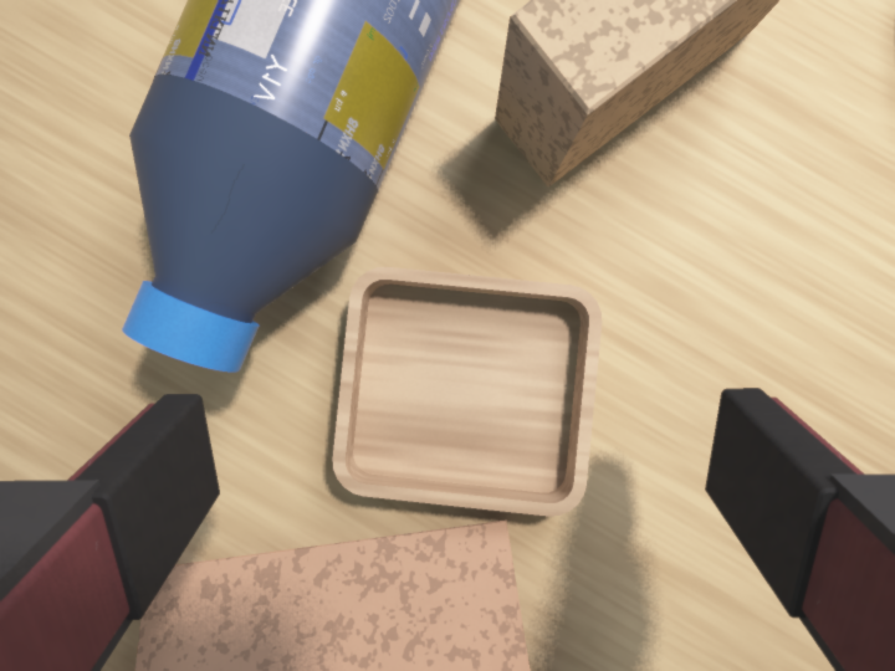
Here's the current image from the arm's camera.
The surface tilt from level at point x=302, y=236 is 61 deg.
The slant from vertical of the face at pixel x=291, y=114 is 66 deg.
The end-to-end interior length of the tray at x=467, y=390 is 6.5 centimetres.
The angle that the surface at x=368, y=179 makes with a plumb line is 12 deg.
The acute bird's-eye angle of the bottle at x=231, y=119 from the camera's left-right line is 67 deg.
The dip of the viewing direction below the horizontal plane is 88 deg.
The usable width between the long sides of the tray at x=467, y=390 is 5.8 centimetres.
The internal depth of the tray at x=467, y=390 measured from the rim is 1.2 centimetres.
